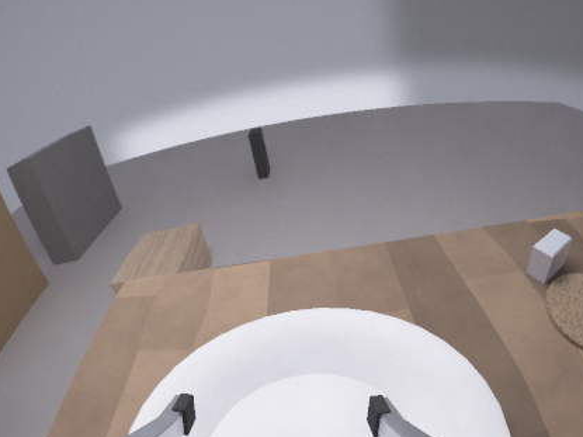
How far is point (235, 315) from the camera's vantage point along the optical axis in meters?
0.268

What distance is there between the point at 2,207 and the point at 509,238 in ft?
7.445

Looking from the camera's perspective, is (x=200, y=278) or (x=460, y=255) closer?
(x=460, y=255)

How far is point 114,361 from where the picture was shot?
0.772ft

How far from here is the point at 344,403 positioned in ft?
0.576

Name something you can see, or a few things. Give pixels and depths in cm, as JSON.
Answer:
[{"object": "plate", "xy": [315, 425], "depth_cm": 16.6}, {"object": "block", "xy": [548, 256], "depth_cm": 21.6}]

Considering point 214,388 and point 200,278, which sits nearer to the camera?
point 214,388

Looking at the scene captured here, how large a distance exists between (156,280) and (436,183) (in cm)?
204.1

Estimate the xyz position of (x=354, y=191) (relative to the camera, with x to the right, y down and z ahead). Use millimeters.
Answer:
(404, -173, 2106)

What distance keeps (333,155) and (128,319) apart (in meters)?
2.665

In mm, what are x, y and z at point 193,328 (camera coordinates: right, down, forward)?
(-83, 92, 262)

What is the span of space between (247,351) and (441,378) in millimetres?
129

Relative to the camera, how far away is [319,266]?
309mm

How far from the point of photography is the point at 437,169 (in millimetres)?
2231

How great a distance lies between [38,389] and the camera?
99.9cm

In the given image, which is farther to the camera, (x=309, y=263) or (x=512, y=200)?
(x=512, y=200)

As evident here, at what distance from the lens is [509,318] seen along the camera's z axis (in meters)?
0.208

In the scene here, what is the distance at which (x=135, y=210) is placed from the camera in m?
2.582
